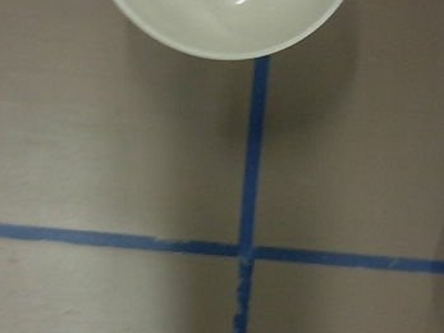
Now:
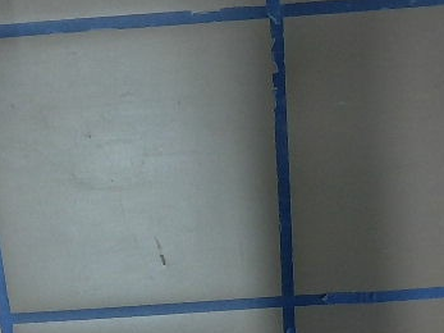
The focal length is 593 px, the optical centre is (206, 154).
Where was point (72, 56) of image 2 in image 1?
[14, 265]
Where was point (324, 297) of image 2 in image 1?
out of view
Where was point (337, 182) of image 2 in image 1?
out of view
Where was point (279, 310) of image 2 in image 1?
out of view
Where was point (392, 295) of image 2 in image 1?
out of view
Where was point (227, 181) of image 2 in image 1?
out of view
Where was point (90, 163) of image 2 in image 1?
out of view
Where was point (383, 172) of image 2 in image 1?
out of view
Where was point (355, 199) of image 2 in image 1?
out of view
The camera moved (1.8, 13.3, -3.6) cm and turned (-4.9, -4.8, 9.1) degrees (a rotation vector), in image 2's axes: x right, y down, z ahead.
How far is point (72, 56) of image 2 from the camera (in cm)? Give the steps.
Same point in image 1: (14, 265)
Lens distortion: small
With the camera's turn undone = (14, 265) rotated by (4.9, 4.8, -9.1) degrees = (85, 236)
Disparity in y = 236 − 56 = 180 px
Pixels from centre = 236 − 154 = 82 px
Depth = (focal length × move down − pixels from centre × move ahead) ÷ disparity = (593 × 13.3 − 82 × (-3.6)) ÷ 180 = (7886.9 − (-295.2)) ÷ 180 = 8182.1 ÷ 180 = 45.5 cm
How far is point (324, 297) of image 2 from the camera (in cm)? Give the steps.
Same point in image 1: out of view, so can't triangulate
Estimated depth ≈ 50.1 cm
